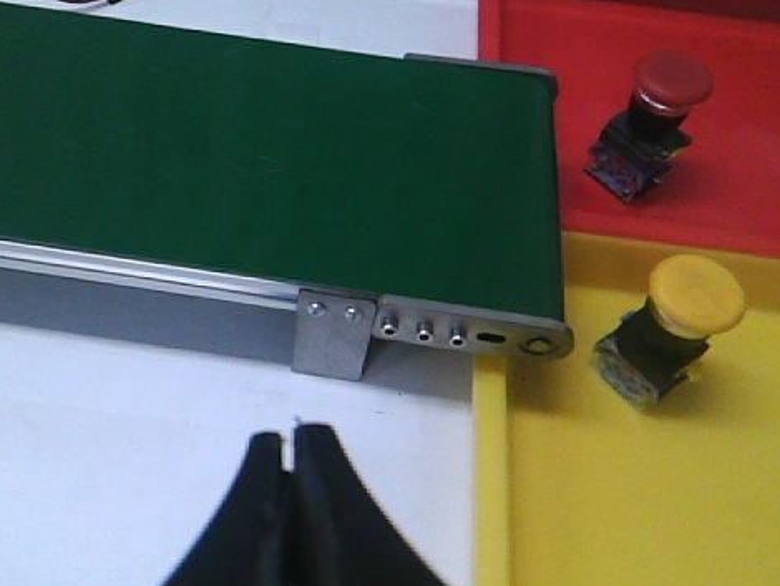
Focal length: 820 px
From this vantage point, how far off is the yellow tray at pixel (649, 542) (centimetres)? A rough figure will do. 35 centimetres
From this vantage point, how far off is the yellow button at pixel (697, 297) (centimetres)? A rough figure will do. 33 centimetres
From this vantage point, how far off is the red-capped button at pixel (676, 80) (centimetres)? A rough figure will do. 40 centimetres
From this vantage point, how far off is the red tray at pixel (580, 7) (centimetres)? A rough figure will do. 56 centimetres
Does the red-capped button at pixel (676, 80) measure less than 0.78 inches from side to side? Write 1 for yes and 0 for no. 0
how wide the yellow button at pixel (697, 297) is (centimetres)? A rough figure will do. 4 centimetres
